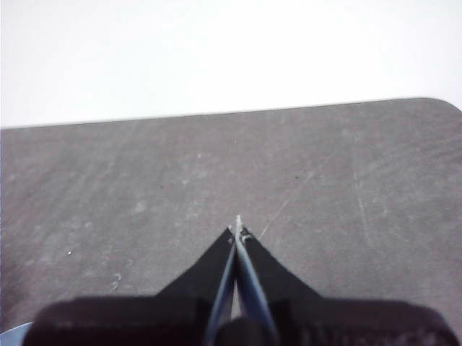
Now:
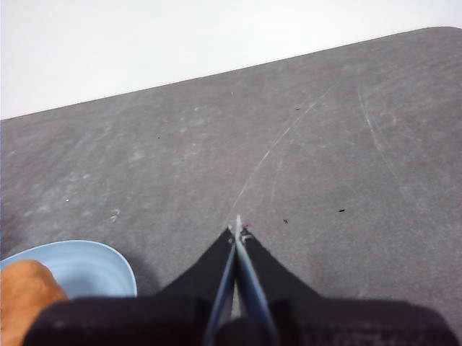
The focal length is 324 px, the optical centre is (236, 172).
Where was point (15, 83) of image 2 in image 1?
[18, 96]
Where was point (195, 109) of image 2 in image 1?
[199, 155]
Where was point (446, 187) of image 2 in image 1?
[423, 303]
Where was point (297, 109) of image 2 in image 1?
[296, 178]
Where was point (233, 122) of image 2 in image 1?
[235, 181]
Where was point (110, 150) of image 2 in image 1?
[112, 194]
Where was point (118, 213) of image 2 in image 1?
[119, 278]
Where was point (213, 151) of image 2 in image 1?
[214, 216]
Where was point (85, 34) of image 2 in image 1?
[96, 60]
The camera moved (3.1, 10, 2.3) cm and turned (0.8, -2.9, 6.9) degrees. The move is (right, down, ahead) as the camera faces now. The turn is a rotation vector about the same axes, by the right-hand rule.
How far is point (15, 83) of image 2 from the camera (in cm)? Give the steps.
Match in image 1: (18, 96)
Lens distortion: small
With the camera's turn undone = (18, 96) rotated by (-0.8, 2.9, -6.9) degrees = (35, 128)
Parallax in y = 128 - 83 = 45 px
Pixels from centre = 128 - 172 = -44 px
Depth = (focal length * move down - pixels from centre * move ahead) / parallax = (324 * 10 - (-44) * 2.3) / 45 = (3240 - (-101.2)) / 45 = 3341.2 / 45 = 74.2 cm
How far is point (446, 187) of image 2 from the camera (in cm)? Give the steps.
Match in image 1: (423, 303)
Lens distortion: small
With the camera's turn undone = (423, 303) rotated by (-0.8, 2.9, -6.9) degrees = (462, 287)
Parallax in y = 287 - 187 = 100 px
Pixels from centre = 287 - 172 = 115 px
Depth = (focal length * move down - pixels from centre * move ahead) / parallax = (324 * 10 - 115 * 2.3) / 100 = (3240 - 264.5) / 100 = 2975.5 / 100 = 29.8 cm
